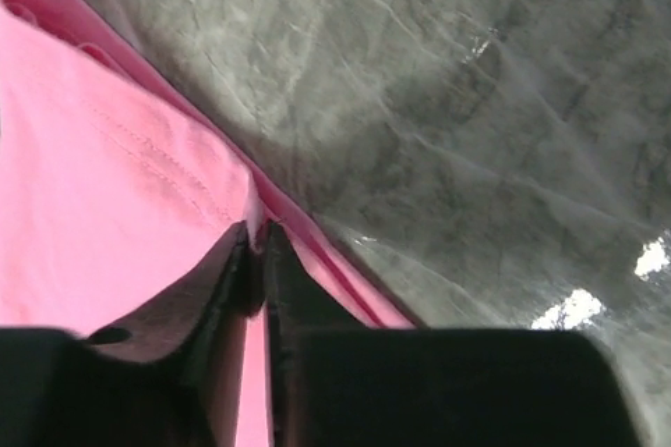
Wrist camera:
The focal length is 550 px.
Looking at the image, how far left or right of the fingertips is the pink cloth at (120,185)? (in cm) Roughly is fine. Leave out the unit. Positive means right. -5
How far must I push the gripper forward so the fingertips line up with the pink cloth at (120,185)? (in cm) Roughly is fine. Leave out the unit. 4
